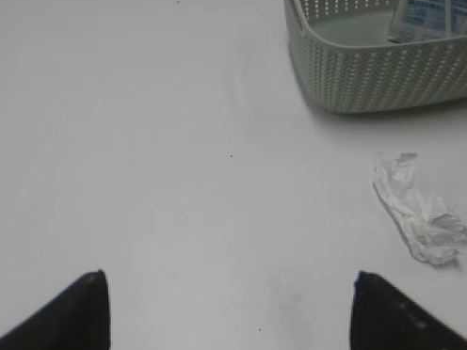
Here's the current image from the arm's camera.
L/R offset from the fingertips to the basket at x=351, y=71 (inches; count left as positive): -3.7
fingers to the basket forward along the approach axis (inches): 9.7
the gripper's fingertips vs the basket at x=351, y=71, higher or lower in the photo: lower
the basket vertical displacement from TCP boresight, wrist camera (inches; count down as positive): -1.0
